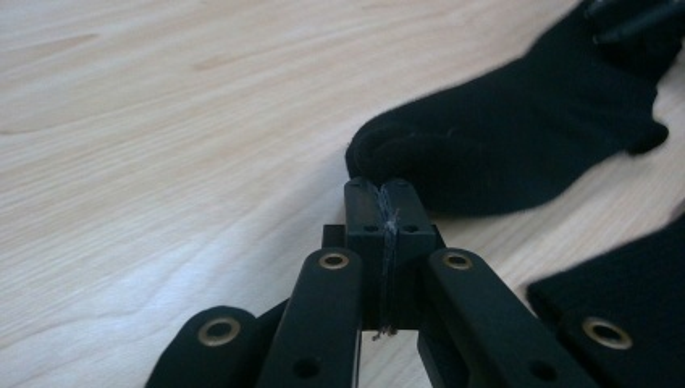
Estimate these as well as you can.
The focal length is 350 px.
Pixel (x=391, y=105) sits 0.19 metres from the camera.
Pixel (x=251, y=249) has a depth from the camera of 0.14 metres.
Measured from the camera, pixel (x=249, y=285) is 0.13 metres away.
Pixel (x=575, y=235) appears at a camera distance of 0.16 metres.
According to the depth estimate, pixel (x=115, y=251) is 0.14 metres from the camera.
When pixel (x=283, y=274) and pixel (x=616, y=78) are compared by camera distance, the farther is pixel (x=616, y=78).
